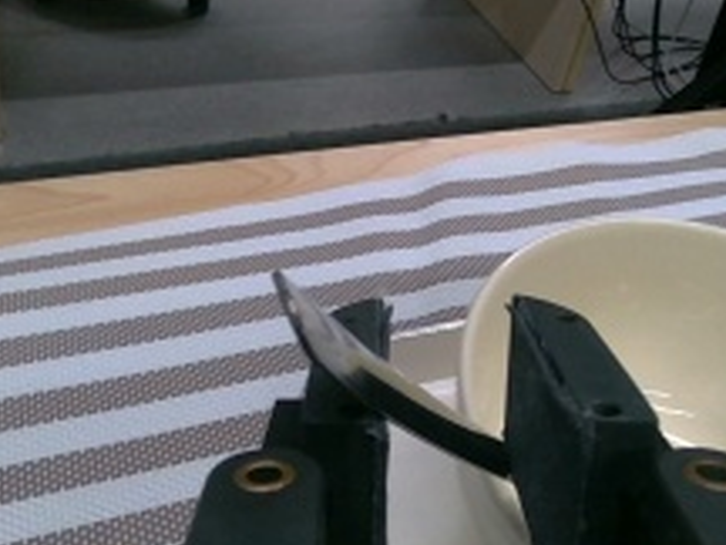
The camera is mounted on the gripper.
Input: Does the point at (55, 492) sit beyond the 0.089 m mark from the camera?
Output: yes
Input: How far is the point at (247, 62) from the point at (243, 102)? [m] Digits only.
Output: 0.16
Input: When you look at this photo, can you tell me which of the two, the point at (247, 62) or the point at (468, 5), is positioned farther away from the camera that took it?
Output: point at (468, 5)
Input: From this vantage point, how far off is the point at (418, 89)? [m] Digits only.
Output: 1.56
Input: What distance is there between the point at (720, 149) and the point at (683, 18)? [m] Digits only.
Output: 1.63
